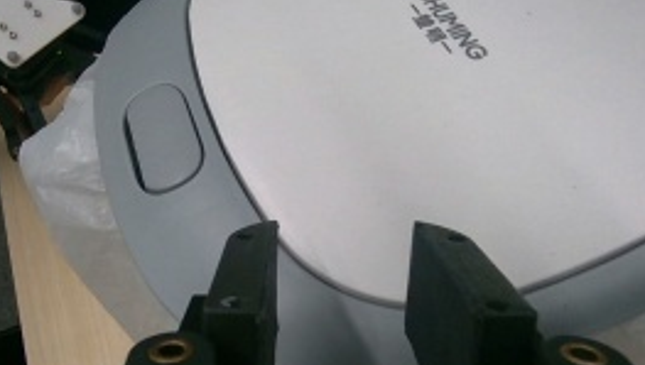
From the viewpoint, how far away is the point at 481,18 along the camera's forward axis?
17.4cm

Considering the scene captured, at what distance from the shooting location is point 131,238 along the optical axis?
14.4 cm

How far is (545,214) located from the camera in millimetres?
132

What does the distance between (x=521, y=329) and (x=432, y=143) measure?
0.083 meters

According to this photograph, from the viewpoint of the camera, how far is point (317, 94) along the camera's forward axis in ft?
0.527

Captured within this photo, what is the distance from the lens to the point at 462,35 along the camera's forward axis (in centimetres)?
17.0

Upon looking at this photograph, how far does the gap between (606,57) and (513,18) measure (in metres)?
0.030

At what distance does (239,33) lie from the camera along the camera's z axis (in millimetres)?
180

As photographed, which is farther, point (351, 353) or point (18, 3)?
point (18, 3)

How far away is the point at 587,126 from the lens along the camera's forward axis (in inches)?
5.78

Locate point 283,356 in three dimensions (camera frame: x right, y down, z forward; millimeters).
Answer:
(-9, 41, 123)

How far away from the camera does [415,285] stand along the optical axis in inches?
3.68

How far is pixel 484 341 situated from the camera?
0.069 metres

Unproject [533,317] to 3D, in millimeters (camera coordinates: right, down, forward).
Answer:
(27, 17, 69)

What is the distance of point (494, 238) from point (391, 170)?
31 millimetres

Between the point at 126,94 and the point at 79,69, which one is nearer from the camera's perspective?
the point at 126,94

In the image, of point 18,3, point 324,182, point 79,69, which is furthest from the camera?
point 79,69

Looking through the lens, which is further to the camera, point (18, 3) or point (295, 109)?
point (18, 3)

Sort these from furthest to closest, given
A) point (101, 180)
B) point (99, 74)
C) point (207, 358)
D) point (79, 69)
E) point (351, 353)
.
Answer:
point (79, 69) > point (99, 74) > point (101, 180) > point (351, 353) > point (207, 358)

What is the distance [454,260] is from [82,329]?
375mm

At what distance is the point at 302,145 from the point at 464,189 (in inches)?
1.77

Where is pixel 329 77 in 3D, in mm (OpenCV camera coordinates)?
(2, -32, 164)
